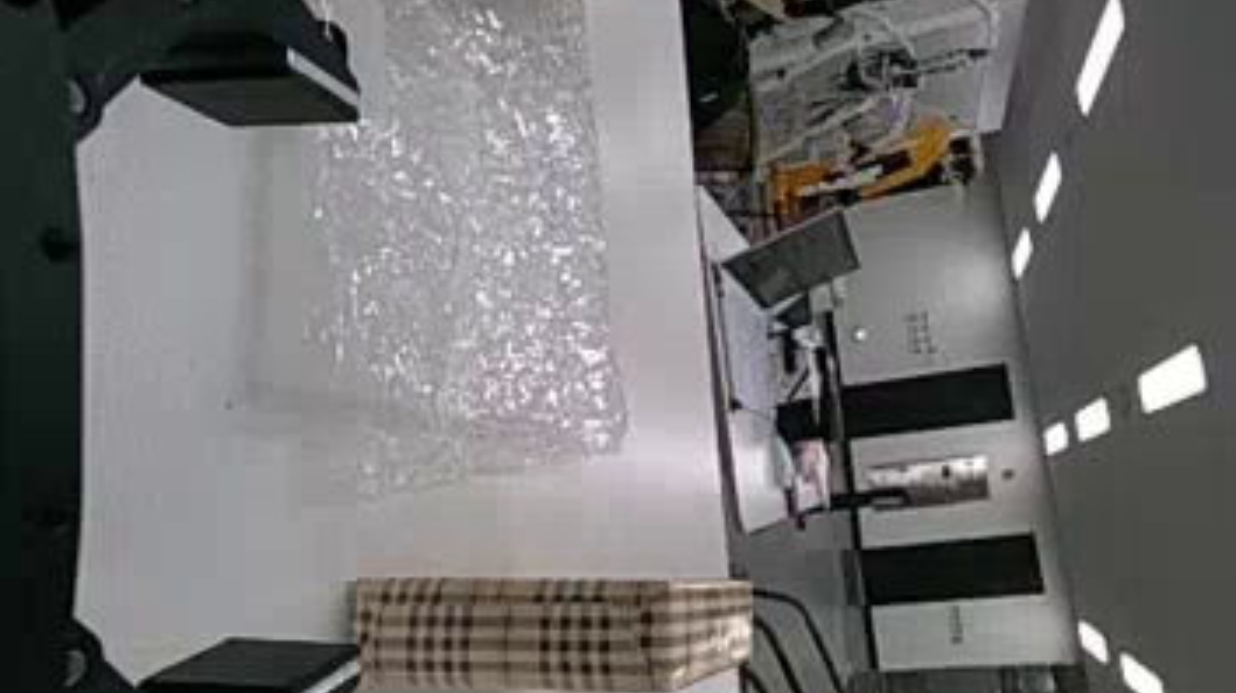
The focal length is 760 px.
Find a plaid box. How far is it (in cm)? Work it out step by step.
Pixel: (526, 635)
Edge pixels: (553, 579), (553, 691)
Size in pixels = 691 − 579 = 112 px
Real size ≈ 3.0 cm
Distance = focal length × real size / size in pixels = 760 × 3.0 / 112 = 20.4 cm
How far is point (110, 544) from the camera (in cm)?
16.8
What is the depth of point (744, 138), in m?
1.722
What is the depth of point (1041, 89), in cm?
720.9
